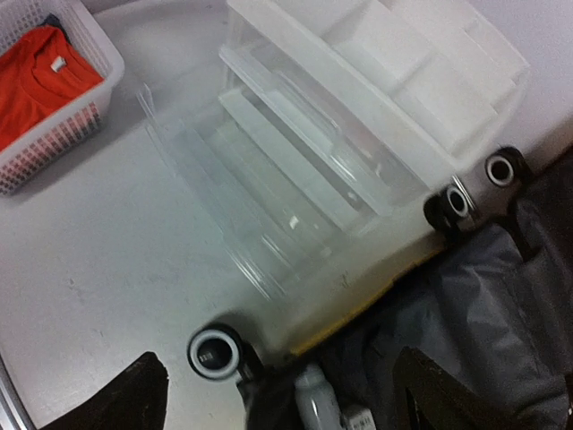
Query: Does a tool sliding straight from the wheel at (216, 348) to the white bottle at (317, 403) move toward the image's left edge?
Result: no
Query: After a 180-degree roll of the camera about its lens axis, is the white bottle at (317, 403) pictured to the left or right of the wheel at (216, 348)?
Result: left
